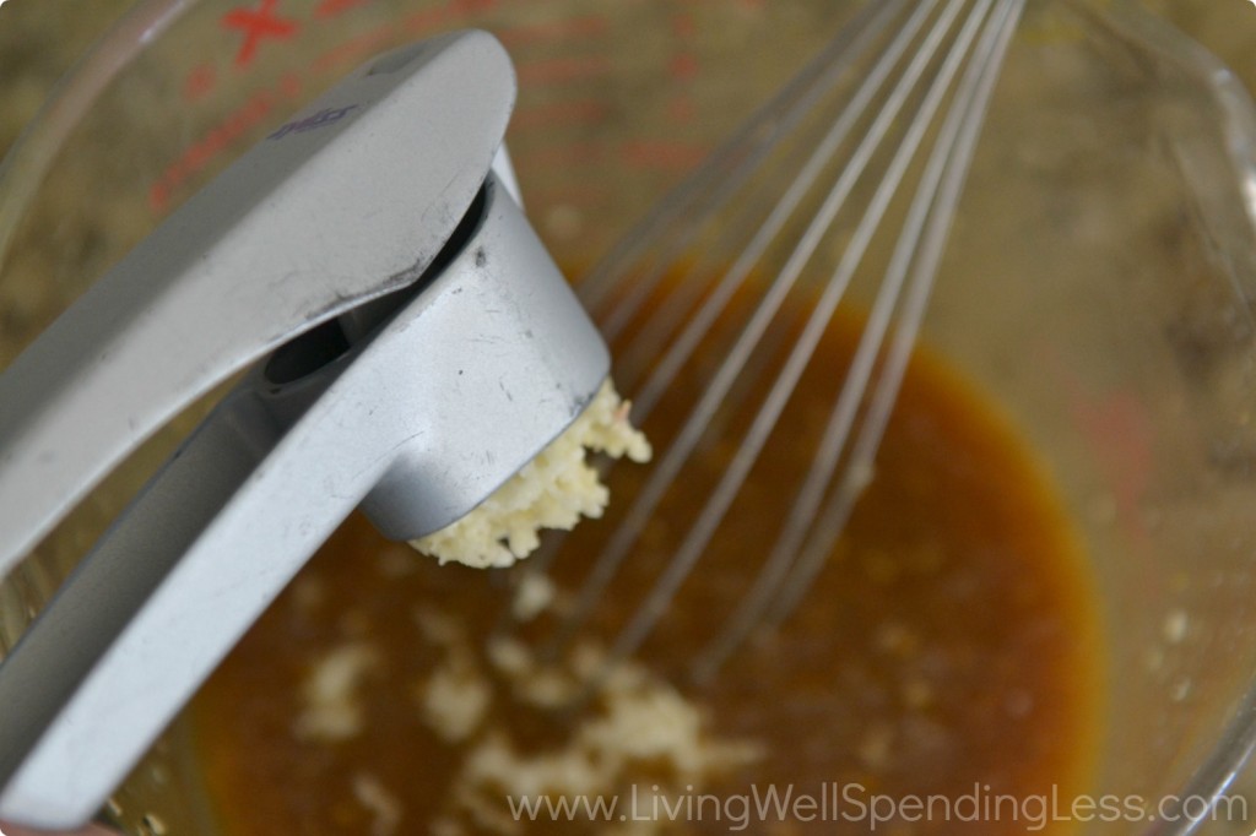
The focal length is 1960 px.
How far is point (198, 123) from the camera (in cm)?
28.2
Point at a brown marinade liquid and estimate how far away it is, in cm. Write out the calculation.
Location: (817, 689)
Opposite edges: (195, 709), (1093, 595)
Size in pixels = sqrt((1093 - 195)**2 + (709 - 595)**2) = 905 px
True size ~ 13.7 cm
Depth = focal length * true size / size in pixels = 1960 * 13.7 / 905 = 29.7 cm
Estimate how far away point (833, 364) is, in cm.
32.2
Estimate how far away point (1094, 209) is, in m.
0.298
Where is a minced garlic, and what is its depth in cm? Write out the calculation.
Location: (543, 490)
Opposite edges: (440, 562), (629, 423)
Size in pixels = sqrt((629 - 440)**2 + (562 - 423)**2) = 235 px
True size ~ 3.0 cm
Depth = focal length * true size / size in pixels = 1960 * 3.0 / 235 = 25.0 cm
